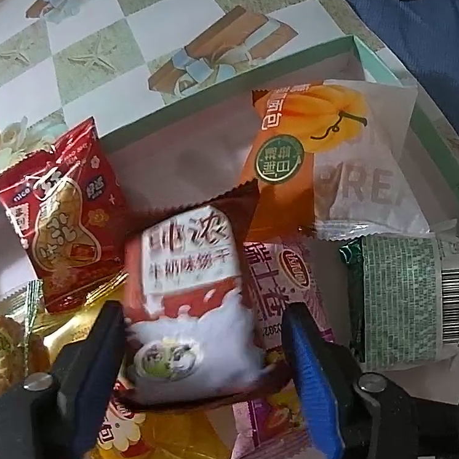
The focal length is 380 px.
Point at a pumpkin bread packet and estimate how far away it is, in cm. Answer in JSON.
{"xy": [291, 159], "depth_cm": 14.3}
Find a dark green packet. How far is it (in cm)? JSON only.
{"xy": [403, 300], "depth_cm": 14.2}
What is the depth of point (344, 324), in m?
0.166
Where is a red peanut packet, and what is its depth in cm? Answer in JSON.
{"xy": [62, 220], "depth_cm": 17.4}
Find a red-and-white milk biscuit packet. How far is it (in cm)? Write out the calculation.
Location: (194, 305)
Edge pixels: (123, 296), (249, 291)
Apparent size = sqrt((249 - 123)^2 + (296 - 291)^2) = 126 px
Actual size ≈ 3.7 cm
Depth = focal length * actual size / apparent size = 380 * 3.7 / 126 = 11.2 cm
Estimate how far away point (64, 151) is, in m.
0.187
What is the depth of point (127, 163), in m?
0.216
